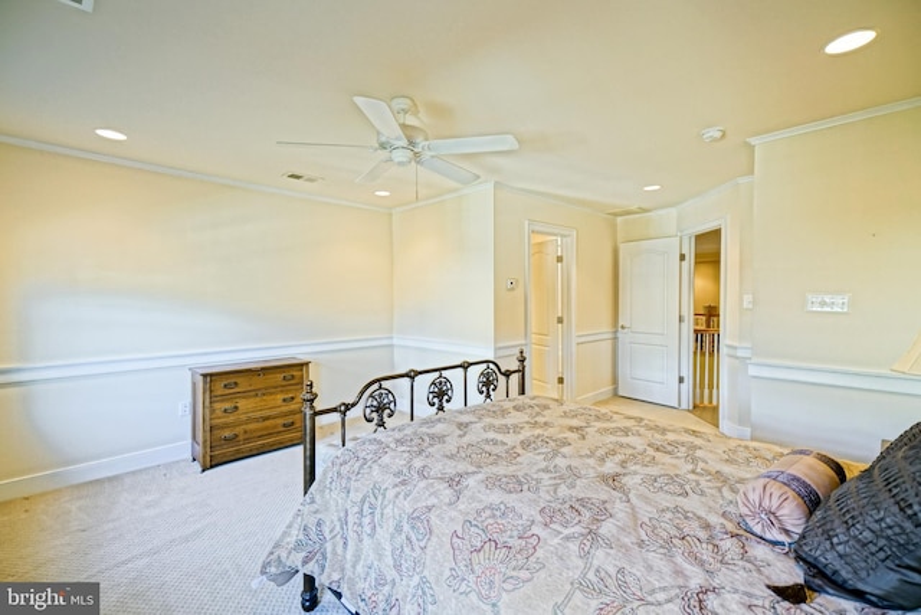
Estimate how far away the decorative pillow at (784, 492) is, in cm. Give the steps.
Edges: (821, 452), (752, 535)
True size ≈ 29.3 cm
Size in pixels = √((821 - 752)² + (535 - 452)²) = 108 px
Focal length ≈ 400 px
Distance from the camera = focal length · true size / size in pixels = 400 · 29.3 / 108 = 108.5 cm
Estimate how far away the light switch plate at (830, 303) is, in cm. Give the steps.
Edges: (805, 303), (849, 303)
True size ≈ 26.0 cm
Size in pixels = 849 - 805 = 44 px
Distance from the camera = focal length · true size / size in pixels = 400 · 26.0 / 44 = 236.4 cm
